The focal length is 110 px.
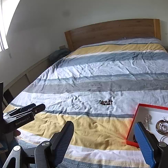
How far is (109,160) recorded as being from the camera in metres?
0.285

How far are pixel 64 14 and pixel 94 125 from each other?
226.6 centimetres

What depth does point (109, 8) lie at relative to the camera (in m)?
1.577

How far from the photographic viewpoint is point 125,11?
150.9cm

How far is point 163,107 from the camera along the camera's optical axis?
369mm

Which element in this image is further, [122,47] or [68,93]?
[122,47]

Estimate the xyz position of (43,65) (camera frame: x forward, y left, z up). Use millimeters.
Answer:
(2134, 869, 406)

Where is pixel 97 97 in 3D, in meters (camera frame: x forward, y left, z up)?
(0.634, -0.080, -0.079)

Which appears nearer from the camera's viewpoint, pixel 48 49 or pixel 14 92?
pixel 14 92

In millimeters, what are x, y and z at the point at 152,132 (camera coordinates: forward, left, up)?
(328, -270, -191)

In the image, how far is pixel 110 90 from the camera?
0.656 meters

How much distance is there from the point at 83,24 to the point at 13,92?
5.832ft

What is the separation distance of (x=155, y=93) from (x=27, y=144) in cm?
75.3

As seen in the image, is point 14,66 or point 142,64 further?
point 14,66

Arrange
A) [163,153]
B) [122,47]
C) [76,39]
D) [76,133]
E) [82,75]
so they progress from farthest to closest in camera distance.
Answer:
[76,39] → [122,47] → [82,75] → [76,133] → [163,153]

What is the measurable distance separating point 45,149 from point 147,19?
6.912ft

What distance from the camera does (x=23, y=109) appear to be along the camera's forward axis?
271 millimetres

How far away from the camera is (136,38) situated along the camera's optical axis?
1.529 meters

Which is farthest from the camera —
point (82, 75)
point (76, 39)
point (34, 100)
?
point (76, 39)

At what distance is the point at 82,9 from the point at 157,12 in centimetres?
143.7

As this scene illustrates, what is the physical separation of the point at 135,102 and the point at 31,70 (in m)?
1.907

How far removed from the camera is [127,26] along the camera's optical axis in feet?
5.227

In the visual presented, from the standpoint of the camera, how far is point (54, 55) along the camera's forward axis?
217.6 centimetres
